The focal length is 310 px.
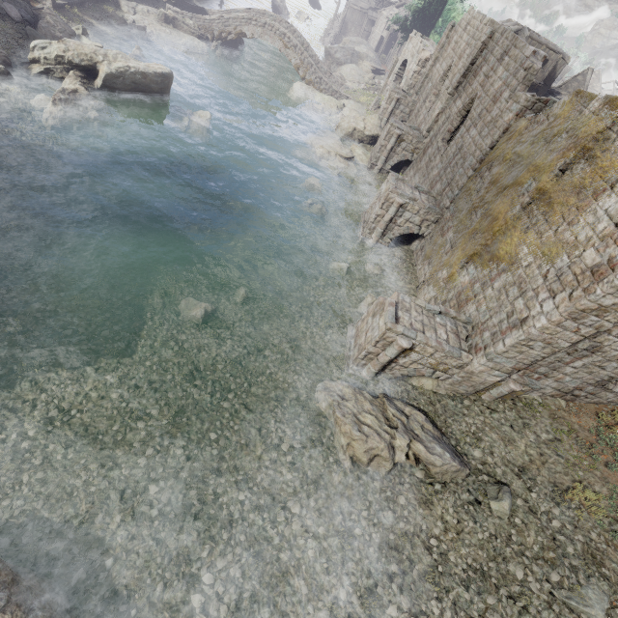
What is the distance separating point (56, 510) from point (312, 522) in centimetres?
634

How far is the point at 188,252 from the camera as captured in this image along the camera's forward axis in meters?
14.8

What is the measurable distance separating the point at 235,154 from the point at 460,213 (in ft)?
52.9

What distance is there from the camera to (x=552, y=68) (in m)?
36.9

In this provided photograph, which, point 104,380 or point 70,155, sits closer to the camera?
point 104,380

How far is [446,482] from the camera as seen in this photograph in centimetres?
981

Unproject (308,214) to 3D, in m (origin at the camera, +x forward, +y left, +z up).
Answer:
(19.75, 0.03, 6.02)

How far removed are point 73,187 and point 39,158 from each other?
1.99 meters

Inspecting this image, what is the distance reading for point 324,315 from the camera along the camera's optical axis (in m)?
14.2

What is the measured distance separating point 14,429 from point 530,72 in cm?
2365

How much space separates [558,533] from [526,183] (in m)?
11.4

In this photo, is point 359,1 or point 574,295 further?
point 359,1

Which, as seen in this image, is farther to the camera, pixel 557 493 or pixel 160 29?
pixel 160 29

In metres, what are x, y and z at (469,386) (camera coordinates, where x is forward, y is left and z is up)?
(11.52, -6.00, -2.90)

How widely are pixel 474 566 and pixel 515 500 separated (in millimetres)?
2443

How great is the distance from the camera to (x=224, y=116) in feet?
85.8

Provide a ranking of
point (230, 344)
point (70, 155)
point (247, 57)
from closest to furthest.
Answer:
point (230, 344)
point (70, 155)
point (247, 57)

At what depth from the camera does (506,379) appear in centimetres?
1103

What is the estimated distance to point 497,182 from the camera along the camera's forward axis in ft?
42.8

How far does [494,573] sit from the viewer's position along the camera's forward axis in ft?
27.5

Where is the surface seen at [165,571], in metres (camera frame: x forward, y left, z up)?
(7.25, 3.36, -6.15)

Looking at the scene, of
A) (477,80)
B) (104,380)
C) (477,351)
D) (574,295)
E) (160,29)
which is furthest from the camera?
(160,29)

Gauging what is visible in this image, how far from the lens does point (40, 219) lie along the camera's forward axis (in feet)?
41.9
